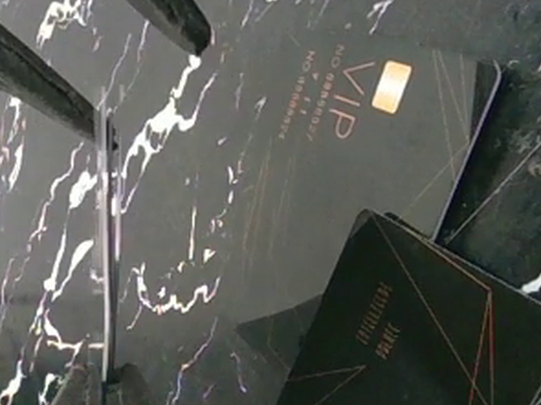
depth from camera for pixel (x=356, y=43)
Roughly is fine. 21 cm
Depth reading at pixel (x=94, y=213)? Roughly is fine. 32 cm
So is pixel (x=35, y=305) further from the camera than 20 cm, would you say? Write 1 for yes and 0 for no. 1
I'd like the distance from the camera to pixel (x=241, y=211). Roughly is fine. 24 cm
